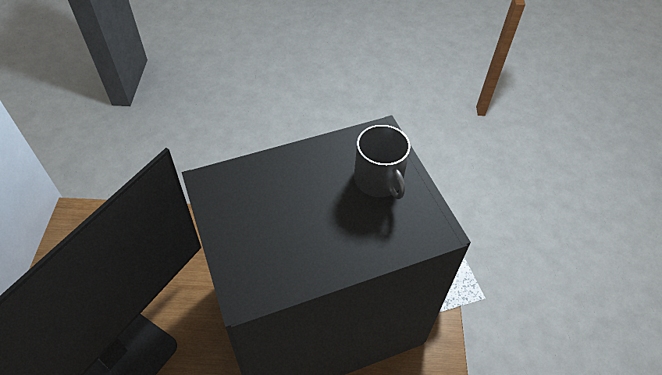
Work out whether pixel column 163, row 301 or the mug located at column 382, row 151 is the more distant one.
The more distant is pixel column 163, row 301.
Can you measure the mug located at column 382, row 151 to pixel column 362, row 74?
roughly 6.4 feet
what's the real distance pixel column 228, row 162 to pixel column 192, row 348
They're about 1.7 feet apart.
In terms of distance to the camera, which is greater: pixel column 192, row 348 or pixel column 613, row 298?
Pixel column 613, row 298, I'd say.
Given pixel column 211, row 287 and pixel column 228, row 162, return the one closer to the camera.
That's pixel column 228, row 162.
